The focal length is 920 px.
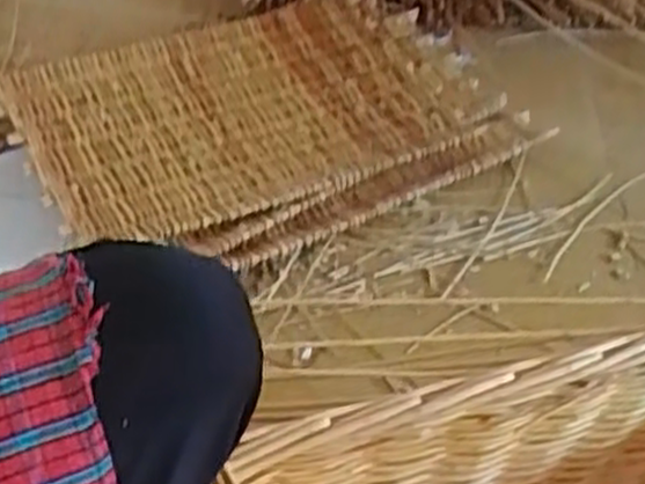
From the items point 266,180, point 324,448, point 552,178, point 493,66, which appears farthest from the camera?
point 493,66

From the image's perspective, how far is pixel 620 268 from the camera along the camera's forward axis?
112.4 cm

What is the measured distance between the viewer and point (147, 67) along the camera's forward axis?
121.9 cm

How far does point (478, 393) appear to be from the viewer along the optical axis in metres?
0.544

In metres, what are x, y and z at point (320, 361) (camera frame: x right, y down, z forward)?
(-0.003, 0.134, 1.035)

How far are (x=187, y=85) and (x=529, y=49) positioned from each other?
1.745 feet

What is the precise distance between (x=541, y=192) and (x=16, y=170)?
2.111ft

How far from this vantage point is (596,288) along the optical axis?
1.118m

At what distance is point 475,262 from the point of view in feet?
3.604

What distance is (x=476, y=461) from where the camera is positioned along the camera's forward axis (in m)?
0.619

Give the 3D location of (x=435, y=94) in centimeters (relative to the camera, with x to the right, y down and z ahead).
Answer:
(14.6, -19.1, 121.9)

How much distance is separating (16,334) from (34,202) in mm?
700

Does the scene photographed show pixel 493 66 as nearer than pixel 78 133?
No

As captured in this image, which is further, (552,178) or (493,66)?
(493,66)

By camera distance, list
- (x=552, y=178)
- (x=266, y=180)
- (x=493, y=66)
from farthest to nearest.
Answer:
(x=493, y=66)
(x=552, y=178)
(x=266, y=180)

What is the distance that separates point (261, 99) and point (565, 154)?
1.308 feet

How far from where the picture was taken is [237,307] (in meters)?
0.464

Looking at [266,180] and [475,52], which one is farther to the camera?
[475,52]

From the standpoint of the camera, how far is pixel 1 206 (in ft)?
3.483

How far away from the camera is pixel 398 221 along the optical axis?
1.122 m

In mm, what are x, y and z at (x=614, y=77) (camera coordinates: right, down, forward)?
(402, -228, 1327)

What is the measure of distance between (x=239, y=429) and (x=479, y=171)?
31.38 inches

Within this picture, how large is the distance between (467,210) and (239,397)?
0.751m
